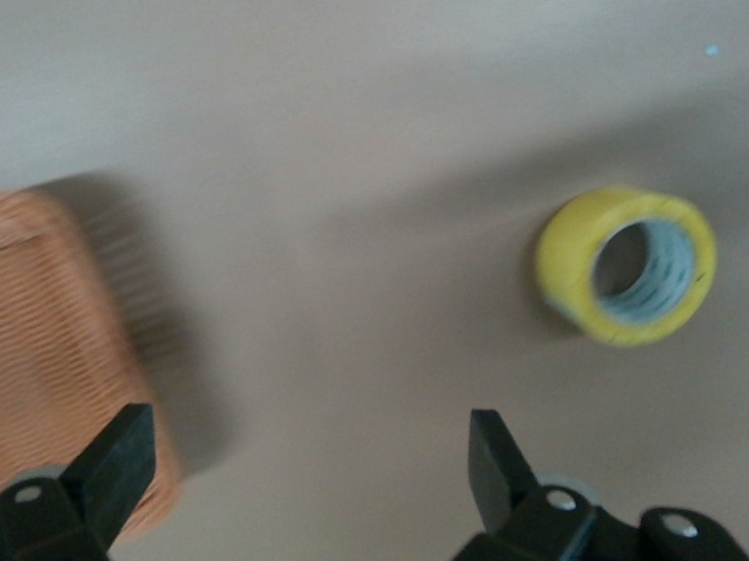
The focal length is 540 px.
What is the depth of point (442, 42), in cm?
37.3
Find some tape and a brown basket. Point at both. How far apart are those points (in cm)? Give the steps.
Tape: pixel (641, 315), depth ≈ 39.9 cm
Brown basket: pixel (17, 360), depth ≈ 38.6 cm
Offset across the image ≈ 46.1 cm
Depth offset = 39.9 − 38.6 = 1.3 cm
Total distance = √(offset across the image² + depth offset²) = √(46.1² + 1.3²) = 46.1 cm
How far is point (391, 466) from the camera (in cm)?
44.4
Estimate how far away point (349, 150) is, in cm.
38.3
